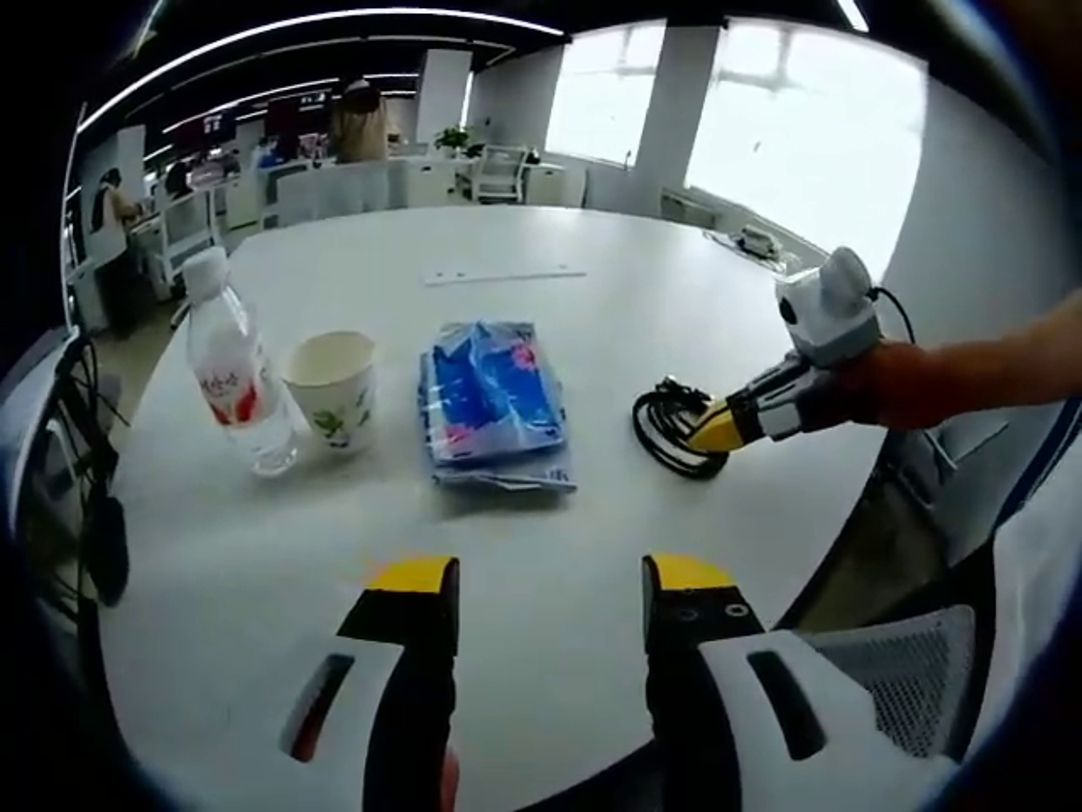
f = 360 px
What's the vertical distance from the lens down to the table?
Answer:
218 mm
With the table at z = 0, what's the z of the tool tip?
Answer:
100 mm
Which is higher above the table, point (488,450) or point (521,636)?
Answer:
Point (488,450)
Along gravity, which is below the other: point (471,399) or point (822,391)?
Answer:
Point (471,399)
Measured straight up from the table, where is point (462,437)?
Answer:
24 mm
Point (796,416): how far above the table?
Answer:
103 mm
